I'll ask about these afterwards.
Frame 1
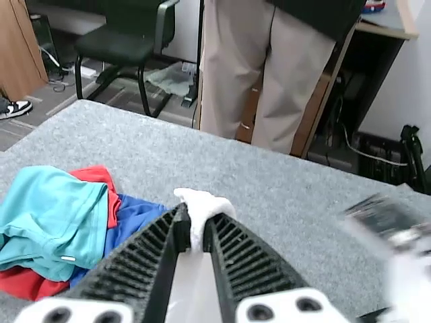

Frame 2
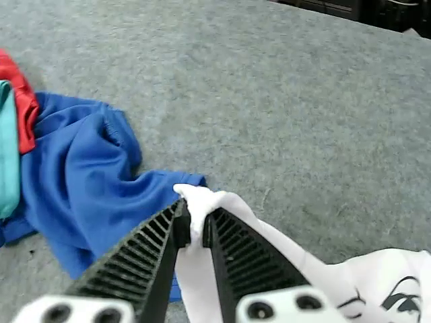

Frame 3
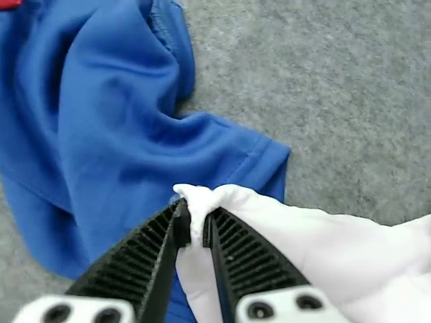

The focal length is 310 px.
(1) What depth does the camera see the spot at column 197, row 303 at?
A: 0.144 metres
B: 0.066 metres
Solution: A
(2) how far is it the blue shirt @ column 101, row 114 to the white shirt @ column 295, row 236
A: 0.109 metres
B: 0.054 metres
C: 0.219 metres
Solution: A
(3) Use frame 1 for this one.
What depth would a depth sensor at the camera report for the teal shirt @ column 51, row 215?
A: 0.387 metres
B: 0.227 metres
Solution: A
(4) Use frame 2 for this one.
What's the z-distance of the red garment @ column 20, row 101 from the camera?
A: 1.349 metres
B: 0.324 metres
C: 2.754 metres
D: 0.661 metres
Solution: B
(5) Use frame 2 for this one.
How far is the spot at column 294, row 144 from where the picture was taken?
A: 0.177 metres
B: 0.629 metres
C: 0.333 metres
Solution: C
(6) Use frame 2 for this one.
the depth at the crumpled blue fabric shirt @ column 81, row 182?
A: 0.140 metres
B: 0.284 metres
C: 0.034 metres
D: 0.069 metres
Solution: B
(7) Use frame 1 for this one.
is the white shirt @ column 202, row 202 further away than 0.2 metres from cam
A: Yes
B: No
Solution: B
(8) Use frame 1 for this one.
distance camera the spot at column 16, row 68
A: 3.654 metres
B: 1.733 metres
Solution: B
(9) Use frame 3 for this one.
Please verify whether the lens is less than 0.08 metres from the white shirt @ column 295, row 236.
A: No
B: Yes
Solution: A
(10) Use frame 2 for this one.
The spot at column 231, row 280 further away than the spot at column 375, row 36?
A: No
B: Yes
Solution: A
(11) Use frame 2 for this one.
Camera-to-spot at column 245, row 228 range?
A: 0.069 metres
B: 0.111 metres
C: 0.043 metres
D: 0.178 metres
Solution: B
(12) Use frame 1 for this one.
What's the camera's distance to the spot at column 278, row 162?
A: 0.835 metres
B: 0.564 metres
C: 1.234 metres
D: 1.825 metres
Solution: B
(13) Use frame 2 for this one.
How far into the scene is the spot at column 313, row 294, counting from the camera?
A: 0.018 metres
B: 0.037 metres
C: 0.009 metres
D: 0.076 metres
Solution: D
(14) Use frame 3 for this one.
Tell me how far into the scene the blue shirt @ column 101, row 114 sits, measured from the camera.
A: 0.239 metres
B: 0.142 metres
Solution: B
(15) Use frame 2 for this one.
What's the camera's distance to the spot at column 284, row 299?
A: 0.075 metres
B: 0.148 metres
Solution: A
